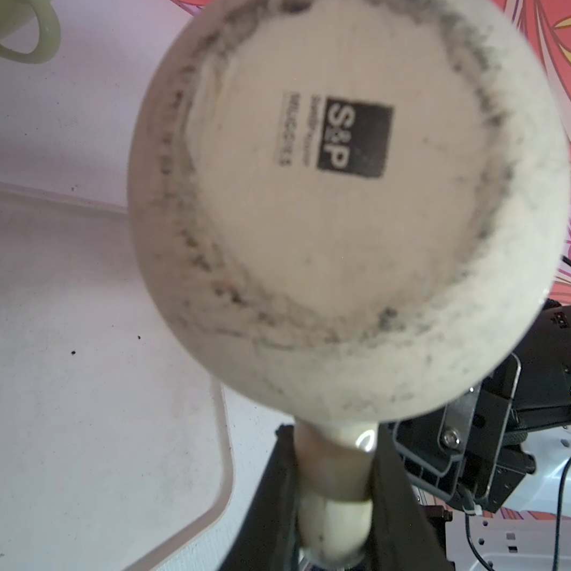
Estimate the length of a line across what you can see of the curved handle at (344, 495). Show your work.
True size ≈ 1.4 cm
Endpoints: (298, 493), (370, 497)
Size in the image = sqrt((370 - 298)^2 + (497 - 493)^2) = 72 px
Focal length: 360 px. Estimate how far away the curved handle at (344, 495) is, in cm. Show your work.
Distance from the camera = focal length * true size / size in the image = 360 * 1.4 / 72 = 7.0 cm
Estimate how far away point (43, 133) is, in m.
0.307
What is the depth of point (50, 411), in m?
0.250
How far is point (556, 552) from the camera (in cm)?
31.7
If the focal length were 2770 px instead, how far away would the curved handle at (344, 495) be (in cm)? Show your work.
Distance from the camera = focal length * true size / size in the image = 2770 * 1.4 / 72 = 53.9 cm
